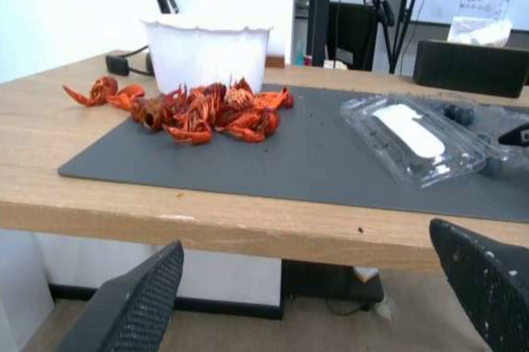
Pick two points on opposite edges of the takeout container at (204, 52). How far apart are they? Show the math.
True size ≈ 19.5 cm
Edge pixels: (150, 53), (266, 52)
Apparent size = √((266 − 150)² + (53 − 52)²) = 116 px
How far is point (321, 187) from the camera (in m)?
0.311
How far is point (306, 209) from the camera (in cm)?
27.9
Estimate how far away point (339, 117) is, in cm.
49.0
